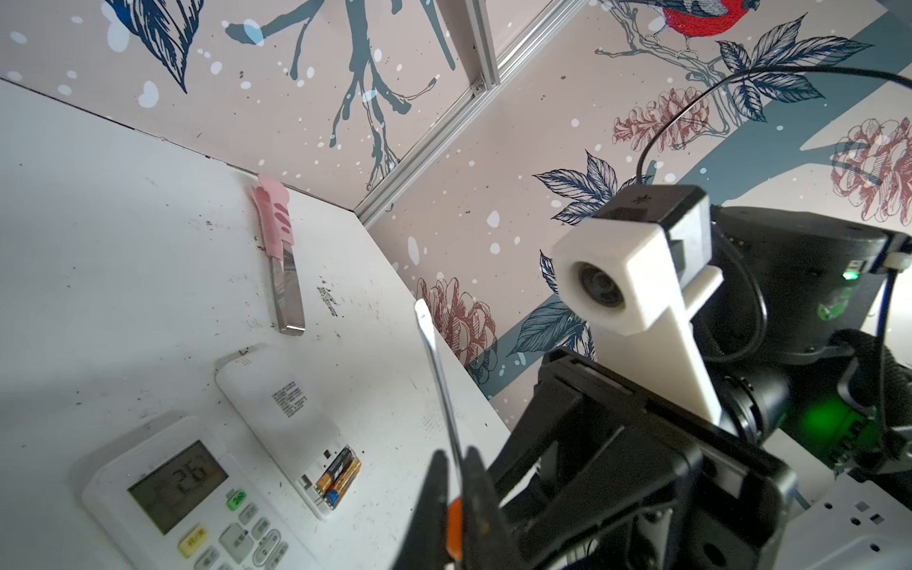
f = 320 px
the white remote control at [281, 410] distance along gripper axis (m): 0.12
measured fingertip distance to the pink-handled blade at [279, 266] (m): 0.34
EE-frame delta to the batteries at [337, 476] (m; positive means left and down and forward): (+0.09, +0.15, +0.10)
left or right the white remote control at [281, 410]: left
